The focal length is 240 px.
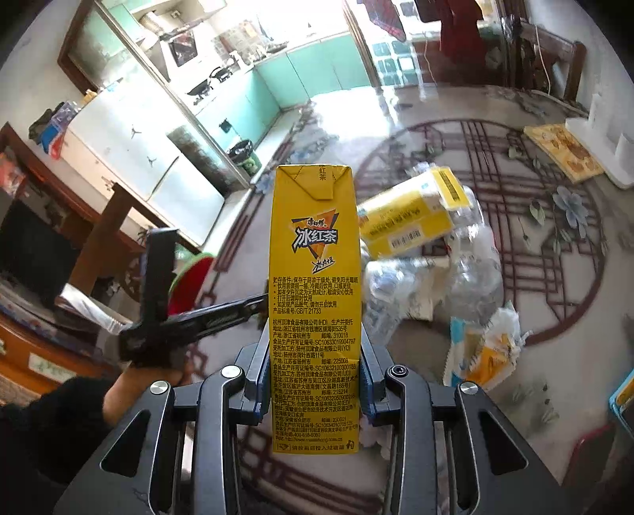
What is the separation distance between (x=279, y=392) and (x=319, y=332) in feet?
0.10

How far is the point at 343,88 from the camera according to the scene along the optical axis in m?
2.18

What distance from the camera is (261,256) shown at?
0.39m

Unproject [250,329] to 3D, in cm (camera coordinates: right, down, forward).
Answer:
(-8.9, 9.8, 32.9)

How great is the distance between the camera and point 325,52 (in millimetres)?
1799

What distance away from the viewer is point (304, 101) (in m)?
2.47

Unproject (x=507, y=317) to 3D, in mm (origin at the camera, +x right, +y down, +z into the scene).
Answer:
(167, 49, 154)

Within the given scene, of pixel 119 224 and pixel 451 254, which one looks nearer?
pixel 451 254

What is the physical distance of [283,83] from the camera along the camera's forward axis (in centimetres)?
227.1

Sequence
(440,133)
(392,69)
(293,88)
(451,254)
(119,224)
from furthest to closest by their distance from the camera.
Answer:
(293,88)
(392,69)
(119,224)
(440,133)
(451,254)

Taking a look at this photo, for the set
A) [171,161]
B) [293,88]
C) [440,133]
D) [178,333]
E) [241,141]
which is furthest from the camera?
[293,88]

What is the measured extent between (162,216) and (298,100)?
2.09 meters

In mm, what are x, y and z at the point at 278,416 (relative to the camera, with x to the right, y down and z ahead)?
(-14, 67, 87)

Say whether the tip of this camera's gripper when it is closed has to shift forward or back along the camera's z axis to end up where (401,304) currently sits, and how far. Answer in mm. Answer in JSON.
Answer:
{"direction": "forward", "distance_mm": 96}

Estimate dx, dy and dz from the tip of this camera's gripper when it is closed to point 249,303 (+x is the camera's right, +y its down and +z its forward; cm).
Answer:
(-6.0, 0.3, 8.8)

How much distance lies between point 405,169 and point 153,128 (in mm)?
1778

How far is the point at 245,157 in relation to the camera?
190.8 cm

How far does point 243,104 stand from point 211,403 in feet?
8.86

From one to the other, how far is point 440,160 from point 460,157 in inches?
1.48

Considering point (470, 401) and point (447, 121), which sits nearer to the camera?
point (470, 401)

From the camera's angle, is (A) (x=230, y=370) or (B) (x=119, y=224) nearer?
(A) (x=230, y=370)

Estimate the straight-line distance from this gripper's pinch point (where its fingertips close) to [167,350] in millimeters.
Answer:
124

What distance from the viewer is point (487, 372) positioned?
0.495ft

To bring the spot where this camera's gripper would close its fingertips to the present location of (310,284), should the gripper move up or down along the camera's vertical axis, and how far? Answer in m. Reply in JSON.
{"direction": "up", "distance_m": 0.027}

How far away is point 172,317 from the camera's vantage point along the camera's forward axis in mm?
166

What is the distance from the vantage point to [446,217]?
23.6 centimetres

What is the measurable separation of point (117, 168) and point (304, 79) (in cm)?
214.0
